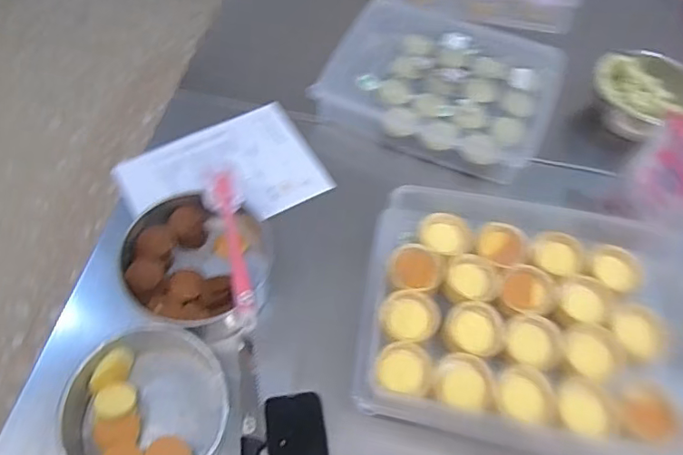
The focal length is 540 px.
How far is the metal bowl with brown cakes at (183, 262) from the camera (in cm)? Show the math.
Endpoints: (118, 265), (270, 265)
Actual size ≈ 21.4 cm
Size in pixels = 270 - 118 = 152 px
Depth = focal length × actual size / size in pixels = 540 × 21.4 / 152 = 76.0 cm
